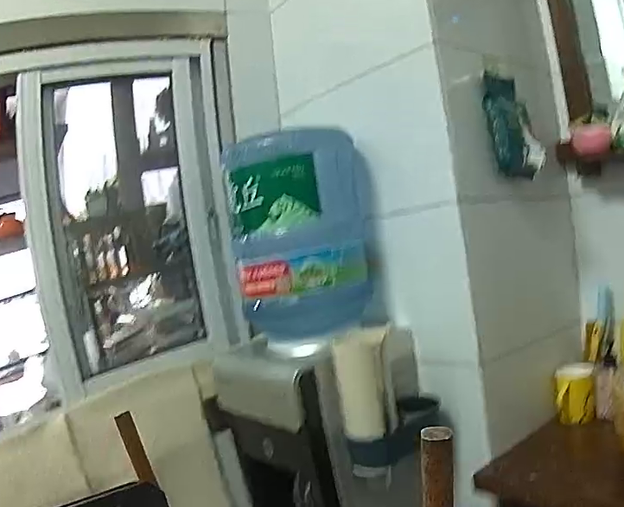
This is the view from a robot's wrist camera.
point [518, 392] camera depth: 958 millimetres
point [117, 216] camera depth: 1176 millimetres
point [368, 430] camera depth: 840 millimetres
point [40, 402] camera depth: 1000 millimetres
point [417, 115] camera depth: 948 millimetres
